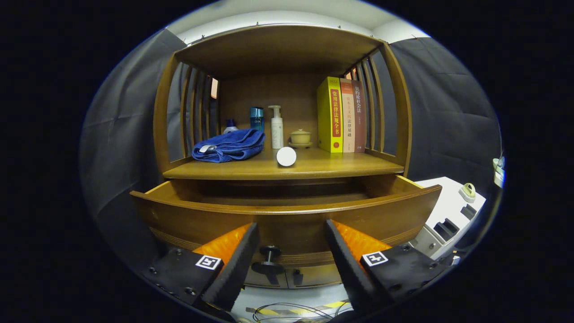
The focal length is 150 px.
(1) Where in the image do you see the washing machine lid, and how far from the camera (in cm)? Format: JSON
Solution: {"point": null, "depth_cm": null}
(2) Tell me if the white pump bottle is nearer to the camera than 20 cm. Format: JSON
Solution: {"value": false}
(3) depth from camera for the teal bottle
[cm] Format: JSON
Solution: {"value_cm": 48.7}
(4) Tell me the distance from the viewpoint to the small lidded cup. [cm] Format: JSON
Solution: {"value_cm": 49.2}
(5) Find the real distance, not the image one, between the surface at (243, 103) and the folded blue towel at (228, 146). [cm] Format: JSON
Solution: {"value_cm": 30.8}
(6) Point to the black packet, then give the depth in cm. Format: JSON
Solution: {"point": null, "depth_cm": null}
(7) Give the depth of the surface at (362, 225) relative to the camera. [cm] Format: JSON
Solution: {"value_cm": 14.5}
